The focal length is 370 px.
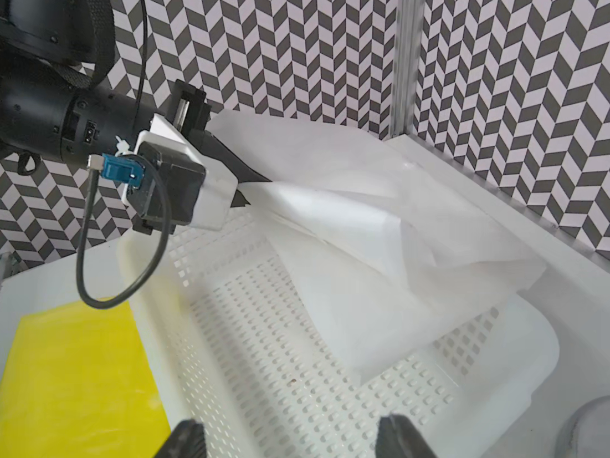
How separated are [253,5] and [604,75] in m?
0.436

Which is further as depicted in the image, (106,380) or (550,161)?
(550,161)

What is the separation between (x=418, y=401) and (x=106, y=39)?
37.7cm

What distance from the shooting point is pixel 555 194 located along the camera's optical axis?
549mm

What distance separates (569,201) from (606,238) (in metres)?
0.055

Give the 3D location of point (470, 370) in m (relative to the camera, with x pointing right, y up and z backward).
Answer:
(0.151, -0.123, -0.389)

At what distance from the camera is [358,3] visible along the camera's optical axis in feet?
2.062

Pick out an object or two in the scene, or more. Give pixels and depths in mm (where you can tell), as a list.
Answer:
- raincoat [373, 238]
- basket [539, 352]: 344 mm

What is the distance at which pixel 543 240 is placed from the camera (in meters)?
0.530

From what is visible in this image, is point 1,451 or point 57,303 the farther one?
point 57,303

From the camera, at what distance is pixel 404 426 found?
3.53 inches

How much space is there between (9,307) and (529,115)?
0.733 metres

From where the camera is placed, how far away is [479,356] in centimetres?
38.6

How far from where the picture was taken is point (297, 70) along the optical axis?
0.643 m

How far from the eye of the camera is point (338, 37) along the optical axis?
646mm

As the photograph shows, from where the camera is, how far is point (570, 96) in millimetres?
486

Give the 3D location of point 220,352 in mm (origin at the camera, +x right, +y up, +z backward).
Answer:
(-93, -124, -401)

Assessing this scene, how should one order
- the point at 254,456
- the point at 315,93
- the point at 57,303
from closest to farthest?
the point at 254,456 < the point at 57,303 < the point at 315,93
